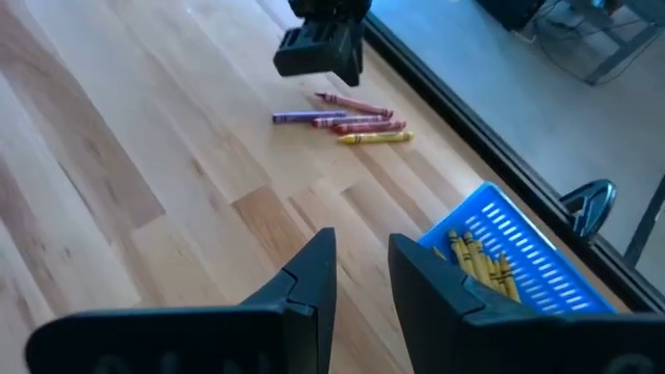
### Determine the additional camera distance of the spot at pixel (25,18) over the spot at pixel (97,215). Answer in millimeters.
63 mm

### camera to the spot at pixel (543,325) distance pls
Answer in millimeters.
40 mm

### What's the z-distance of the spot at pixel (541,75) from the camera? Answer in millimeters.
2345 mm

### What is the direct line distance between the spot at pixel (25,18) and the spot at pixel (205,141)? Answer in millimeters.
205 mm

